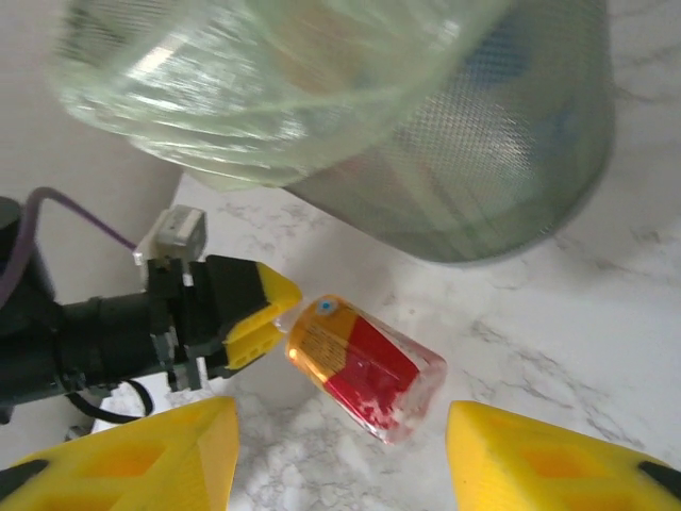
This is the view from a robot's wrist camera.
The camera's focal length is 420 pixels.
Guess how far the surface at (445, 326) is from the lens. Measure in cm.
33.9
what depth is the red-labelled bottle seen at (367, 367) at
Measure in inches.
9.6
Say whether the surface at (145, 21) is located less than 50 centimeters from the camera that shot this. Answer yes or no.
Yes.
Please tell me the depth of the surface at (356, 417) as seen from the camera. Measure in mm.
242
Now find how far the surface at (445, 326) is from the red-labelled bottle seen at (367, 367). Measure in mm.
119
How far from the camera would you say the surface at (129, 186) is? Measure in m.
0.721
